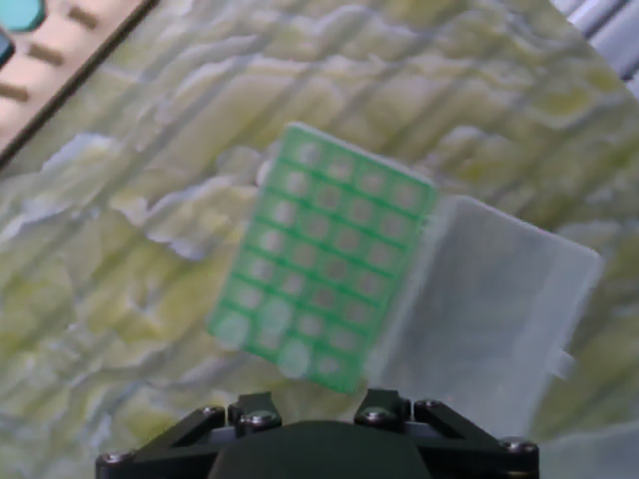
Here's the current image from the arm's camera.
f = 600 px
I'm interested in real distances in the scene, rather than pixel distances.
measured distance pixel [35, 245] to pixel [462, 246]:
327 millimetres
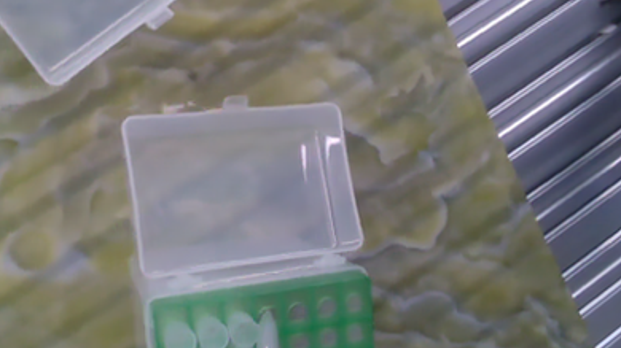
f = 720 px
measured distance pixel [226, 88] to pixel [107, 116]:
83 millimetres
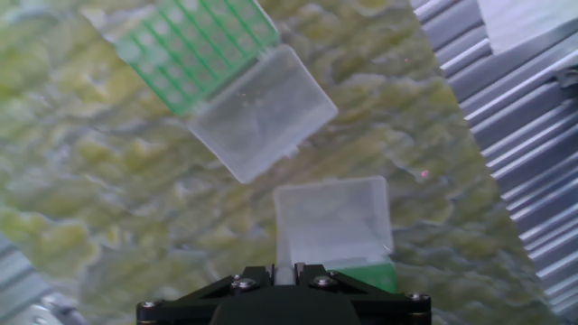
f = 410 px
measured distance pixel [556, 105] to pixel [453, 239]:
234 millimetres
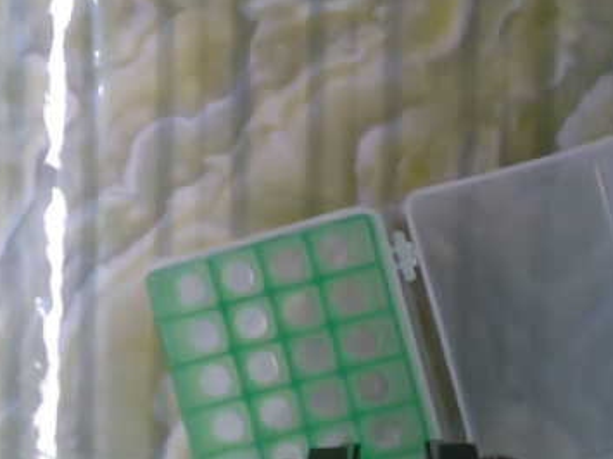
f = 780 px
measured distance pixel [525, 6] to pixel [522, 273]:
138 millimetres
